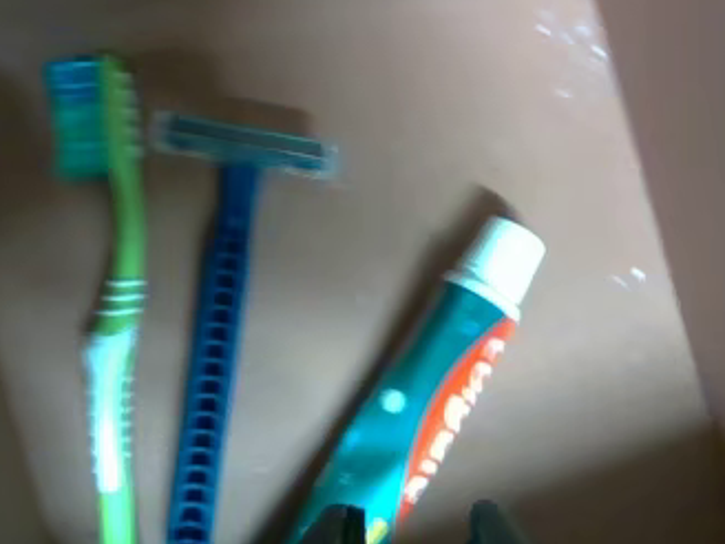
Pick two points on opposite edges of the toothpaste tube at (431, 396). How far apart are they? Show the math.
Real size ≈ 2.3 cm
Edges: (388, 371), (464, 416)
Size in the image = √((464 - 388)² + (416 - 371)²) = 88 px
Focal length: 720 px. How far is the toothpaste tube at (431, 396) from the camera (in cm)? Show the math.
Depth = focal length · real size / size in the image = 720 · 2.3 / 88 = 18.8 cm
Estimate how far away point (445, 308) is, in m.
0.19
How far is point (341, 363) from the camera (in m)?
0.20
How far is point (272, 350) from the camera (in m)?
0.19
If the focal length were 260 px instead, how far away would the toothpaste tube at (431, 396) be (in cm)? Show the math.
Depth = focal length · real size / size in the image = 260 · 2.3 / 88 = 6.8 cm
